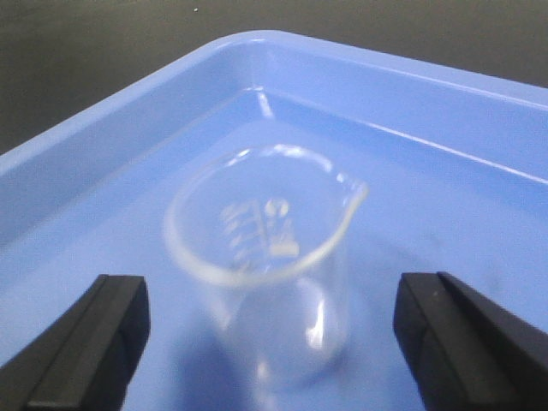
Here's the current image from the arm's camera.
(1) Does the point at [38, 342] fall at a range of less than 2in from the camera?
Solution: no
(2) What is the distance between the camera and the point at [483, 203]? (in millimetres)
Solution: The depth of the point at [483, 203] is 186mm.
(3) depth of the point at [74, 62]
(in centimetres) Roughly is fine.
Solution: In camera coordinates, the point at [74, 62] has a depth of 36cm.
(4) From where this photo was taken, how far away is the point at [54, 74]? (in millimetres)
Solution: Along the camera's viewing axis, the point at [54, 74] is 342mm out.
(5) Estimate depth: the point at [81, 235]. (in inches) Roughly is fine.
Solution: In camera coordinates, the point at [81, 235] has a depth of 8in.
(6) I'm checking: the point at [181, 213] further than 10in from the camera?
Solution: no
